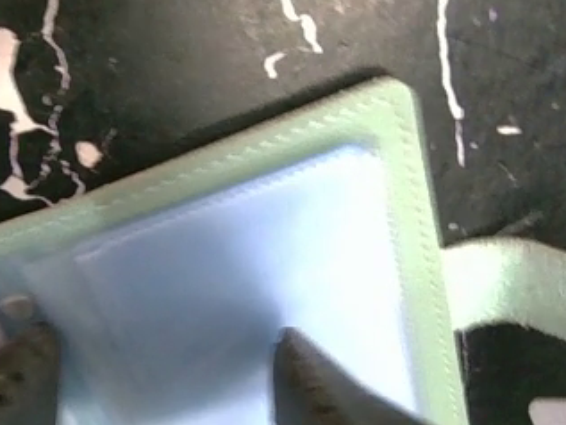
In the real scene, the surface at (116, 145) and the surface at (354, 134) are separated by 4.2 cm, point to point.
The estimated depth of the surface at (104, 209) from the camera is 13.4 cm.
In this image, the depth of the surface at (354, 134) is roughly 14.2 cm.
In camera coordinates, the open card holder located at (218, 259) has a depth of 13.9 cm.
